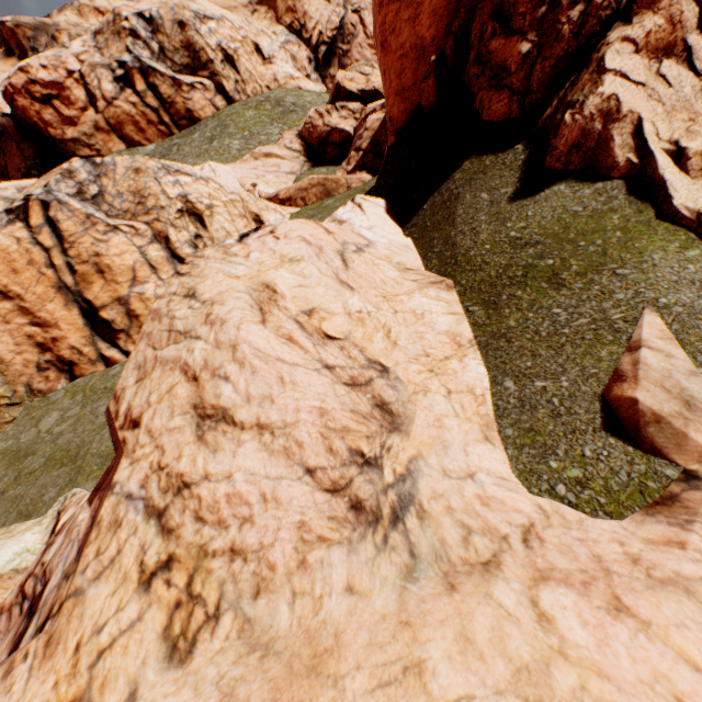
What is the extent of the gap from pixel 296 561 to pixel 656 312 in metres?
3.87

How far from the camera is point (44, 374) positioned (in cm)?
1505

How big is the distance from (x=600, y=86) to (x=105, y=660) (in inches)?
299

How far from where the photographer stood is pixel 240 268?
4.07 metres

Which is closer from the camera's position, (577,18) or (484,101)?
(577,18)

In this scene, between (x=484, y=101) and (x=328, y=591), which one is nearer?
(x=328, y=591)

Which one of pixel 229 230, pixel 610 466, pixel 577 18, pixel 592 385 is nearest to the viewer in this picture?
pixel 610 466

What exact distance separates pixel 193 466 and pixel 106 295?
15617mm

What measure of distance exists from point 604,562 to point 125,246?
18.4 metres

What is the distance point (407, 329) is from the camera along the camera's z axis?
4.07 meters

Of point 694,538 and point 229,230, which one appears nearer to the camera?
point 694,538

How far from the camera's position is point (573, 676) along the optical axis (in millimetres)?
1778

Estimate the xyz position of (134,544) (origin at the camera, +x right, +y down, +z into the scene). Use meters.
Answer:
(-1.71, 1.53, 2.77)

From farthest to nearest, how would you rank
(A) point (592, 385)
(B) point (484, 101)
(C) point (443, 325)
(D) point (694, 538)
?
1. (B) point (484, 101)
2. (C) point (443, 325)
3. (A) point (592, 385)
4. (D) point (694, 538)

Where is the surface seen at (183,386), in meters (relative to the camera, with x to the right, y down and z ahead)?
(-1.54, 0.33, 3.22)

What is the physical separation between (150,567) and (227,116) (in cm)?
5573

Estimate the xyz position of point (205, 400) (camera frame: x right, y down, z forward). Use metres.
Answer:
(-1.31, 0.45, 3.17)

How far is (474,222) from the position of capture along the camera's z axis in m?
5.14

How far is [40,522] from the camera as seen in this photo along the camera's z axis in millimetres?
9453

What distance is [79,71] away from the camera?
143ft

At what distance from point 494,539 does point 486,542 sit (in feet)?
0.23

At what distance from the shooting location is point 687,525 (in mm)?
2393

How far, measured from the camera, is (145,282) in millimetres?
15461
